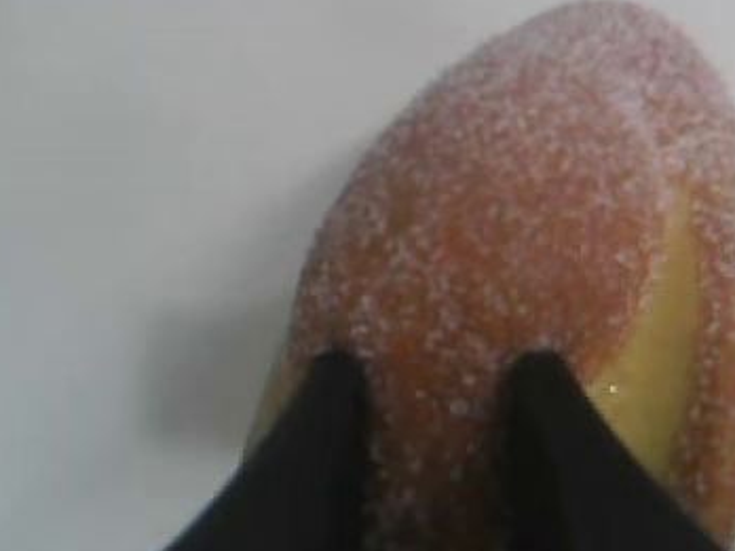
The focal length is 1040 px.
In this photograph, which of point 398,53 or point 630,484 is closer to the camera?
point 630,484

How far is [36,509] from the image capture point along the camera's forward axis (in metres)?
0.182

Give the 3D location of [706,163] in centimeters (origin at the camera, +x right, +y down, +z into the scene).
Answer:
(4.3, -1.4, 12.9)

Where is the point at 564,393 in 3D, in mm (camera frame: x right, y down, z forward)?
(20, 12, 107)

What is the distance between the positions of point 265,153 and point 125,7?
0.034 m

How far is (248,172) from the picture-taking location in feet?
0.588

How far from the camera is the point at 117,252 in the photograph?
18.0 centimetres

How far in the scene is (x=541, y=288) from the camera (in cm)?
11.1

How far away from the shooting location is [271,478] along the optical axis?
0.305ft

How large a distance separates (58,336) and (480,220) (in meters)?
0.095

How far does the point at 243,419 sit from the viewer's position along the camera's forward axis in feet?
0.598

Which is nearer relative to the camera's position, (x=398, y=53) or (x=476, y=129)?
(x=476, y=129)

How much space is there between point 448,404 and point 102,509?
0.305 ft

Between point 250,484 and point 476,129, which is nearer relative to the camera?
point 250,484

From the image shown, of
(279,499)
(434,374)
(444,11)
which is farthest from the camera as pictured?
(444,11)

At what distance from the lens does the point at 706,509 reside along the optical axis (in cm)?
12.4

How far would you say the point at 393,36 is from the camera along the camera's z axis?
178 millimetres

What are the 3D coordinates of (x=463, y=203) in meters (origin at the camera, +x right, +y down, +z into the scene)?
(0.010, -0.008, 0.112)

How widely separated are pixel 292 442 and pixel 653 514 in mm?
33

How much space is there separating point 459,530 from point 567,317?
0.025 meters

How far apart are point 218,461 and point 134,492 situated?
15 millimetres

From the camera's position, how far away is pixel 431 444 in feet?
0.361

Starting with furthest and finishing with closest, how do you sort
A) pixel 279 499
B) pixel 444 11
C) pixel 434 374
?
pixel 444 11 > pixel 434 374 > pixel 279 499
